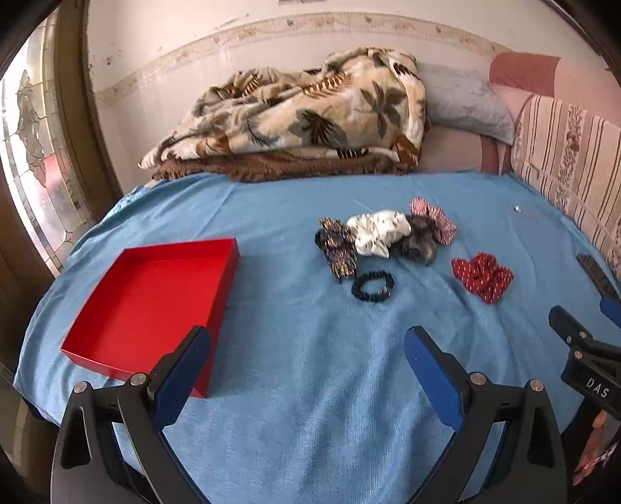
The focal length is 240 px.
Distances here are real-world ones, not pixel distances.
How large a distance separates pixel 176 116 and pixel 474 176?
118.9cm

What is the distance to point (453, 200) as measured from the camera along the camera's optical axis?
18.19 inches

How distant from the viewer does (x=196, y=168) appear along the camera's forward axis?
2.165 feet

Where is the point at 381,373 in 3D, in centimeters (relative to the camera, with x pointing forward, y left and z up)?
(20.0, -6.9, -10.8)

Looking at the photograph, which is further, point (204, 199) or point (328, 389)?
point (204, 199)

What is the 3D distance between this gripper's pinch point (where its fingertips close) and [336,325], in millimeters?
134

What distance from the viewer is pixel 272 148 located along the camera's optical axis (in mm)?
569

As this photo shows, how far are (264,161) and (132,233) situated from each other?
39.8 centimetres

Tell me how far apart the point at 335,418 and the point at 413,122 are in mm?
649

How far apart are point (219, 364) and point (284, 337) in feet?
0.253

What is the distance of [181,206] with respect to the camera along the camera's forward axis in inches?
21.63

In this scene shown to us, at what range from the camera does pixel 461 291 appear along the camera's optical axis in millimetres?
270

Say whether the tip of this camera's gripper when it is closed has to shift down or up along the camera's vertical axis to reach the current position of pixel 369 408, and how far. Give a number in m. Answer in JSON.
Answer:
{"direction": "down", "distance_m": 0.096}

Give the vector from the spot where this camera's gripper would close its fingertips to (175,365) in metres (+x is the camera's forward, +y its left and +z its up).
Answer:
(-0.057, 0.050, -0.005)

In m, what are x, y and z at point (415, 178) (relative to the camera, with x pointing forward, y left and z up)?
(0.570, -0.289, 0.220)

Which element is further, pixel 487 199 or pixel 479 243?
pixel 487 199

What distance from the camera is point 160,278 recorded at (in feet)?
1.082

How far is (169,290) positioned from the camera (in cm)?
30.9

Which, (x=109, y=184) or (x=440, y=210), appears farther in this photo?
(x=109, y=184)

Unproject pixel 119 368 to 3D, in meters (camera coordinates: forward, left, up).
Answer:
(0.202, 0.235, -0.135)

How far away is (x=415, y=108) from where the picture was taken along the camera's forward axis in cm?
47.7

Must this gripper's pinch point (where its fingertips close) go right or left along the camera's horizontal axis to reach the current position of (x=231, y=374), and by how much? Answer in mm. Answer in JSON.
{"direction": "left", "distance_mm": 78}

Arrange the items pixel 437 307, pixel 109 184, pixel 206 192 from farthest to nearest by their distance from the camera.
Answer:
pixel 109 184, pixel 206 192, pixel 437 307

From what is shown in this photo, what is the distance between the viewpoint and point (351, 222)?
1.084 ft

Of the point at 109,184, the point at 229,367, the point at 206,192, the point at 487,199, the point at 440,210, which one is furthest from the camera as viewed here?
the point at 109,184

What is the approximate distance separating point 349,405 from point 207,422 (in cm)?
13.5

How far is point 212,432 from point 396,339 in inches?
8.11
